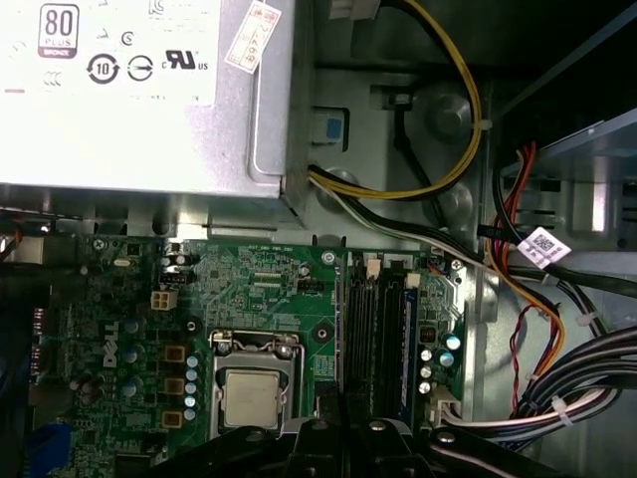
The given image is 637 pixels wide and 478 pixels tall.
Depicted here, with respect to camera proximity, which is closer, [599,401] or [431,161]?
[599,401]

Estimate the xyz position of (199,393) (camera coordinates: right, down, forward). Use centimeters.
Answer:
(-6.6, 8.5, 22.2)

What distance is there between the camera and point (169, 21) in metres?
0.09

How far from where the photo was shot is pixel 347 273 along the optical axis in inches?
8.82

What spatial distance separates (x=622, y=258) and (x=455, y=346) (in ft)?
0.35

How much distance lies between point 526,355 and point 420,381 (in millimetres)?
72

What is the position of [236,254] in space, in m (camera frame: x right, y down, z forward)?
(-0.046, 0.006, 0.226)

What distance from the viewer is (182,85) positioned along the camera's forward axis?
0.09 metres

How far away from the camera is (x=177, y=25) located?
0.279 feet

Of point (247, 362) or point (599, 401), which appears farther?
point (247, 362)

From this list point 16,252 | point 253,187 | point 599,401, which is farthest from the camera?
point 16,252

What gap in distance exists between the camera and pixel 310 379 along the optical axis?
0.22m

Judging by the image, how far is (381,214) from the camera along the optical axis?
0.751ft

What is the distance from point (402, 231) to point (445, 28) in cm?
10.3

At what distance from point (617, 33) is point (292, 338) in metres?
0.20

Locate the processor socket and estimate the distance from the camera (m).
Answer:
[250,393], 0.218 m

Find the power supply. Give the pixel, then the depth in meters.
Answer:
(130, 90), 0.085 meters

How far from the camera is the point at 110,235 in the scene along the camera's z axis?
8.91 inches

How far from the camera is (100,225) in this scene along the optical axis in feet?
0.76
